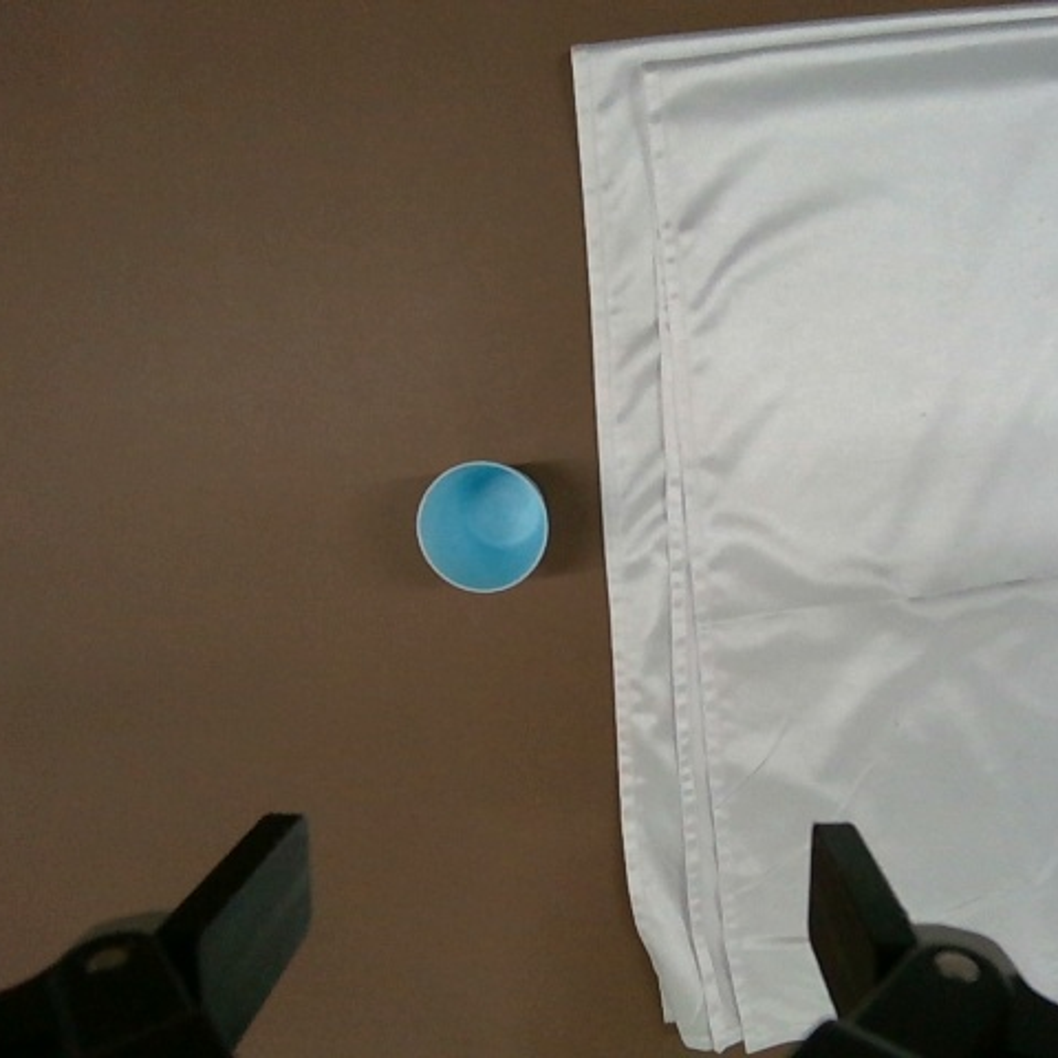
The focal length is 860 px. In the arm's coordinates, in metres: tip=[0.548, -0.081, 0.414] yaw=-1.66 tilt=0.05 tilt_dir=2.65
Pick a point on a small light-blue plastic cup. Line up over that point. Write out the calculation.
Small light-blue plastic cup: pixel (483, 519)
Spot straight below the gripper: (612, 549)
Gap right in the image ≈ -0.086 m
Gap up in the image ≈ 0.021 m
Image right, in the arm's axes = (cos(yaw), sin(yaw)) = (cos(-1.66), sin(-1.66)) = (-0.089, -0.996)
Image up, in the arm's axes = (-sin(yaw), cos(yaw)) = (0.996, -0.089)
Move = gap right × image right + gap up × image up = -0.086 × (-0.089, -0.996) + 0.021 × (0.996, -0.089) = (0.029, 0.084) m
Goal = tip + move = (0.548, -0.081) + (0.029, 0.084) = (0.577, 0.003) m
Length of the move = √(0.029² + 0.084²) = 0.089 m
Already lined up (within 0.02 m)? 0.089 ≥ 0.02, so no
